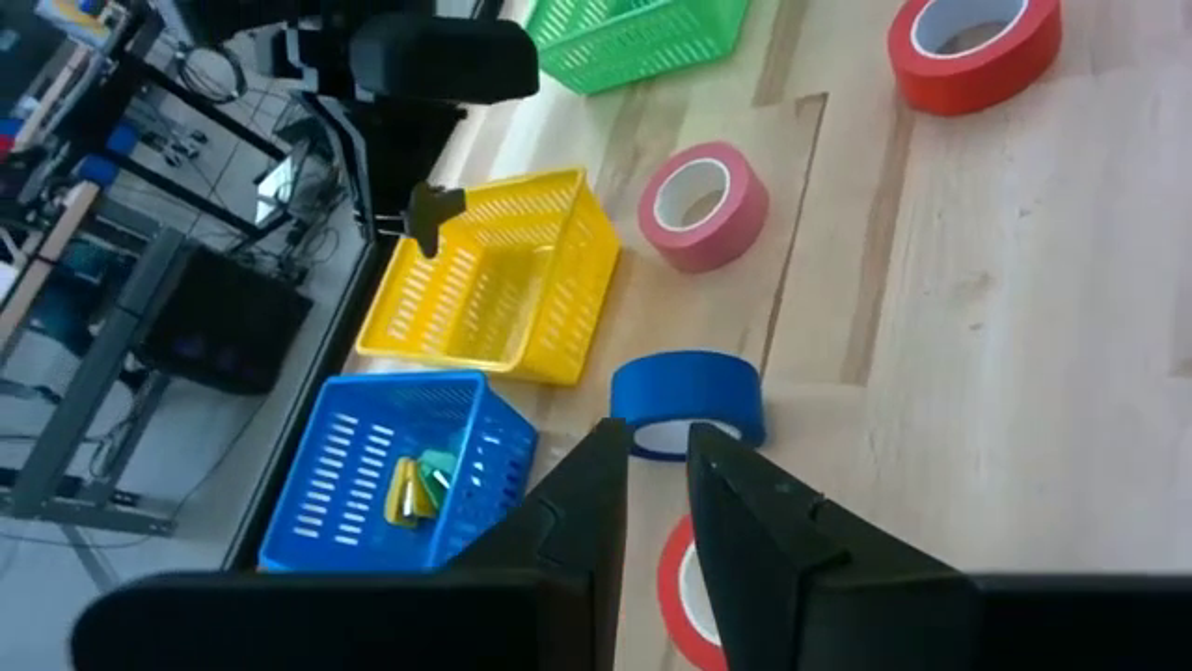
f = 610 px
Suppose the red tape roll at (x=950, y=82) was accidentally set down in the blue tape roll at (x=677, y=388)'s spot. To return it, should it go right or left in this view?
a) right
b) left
a

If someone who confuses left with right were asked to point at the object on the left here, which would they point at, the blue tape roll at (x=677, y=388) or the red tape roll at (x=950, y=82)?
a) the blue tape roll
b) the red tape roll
b

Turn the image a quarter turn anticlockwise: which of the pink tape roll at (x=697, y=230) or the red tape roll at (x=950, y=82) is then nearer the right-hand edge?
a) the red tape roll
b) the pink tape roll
b

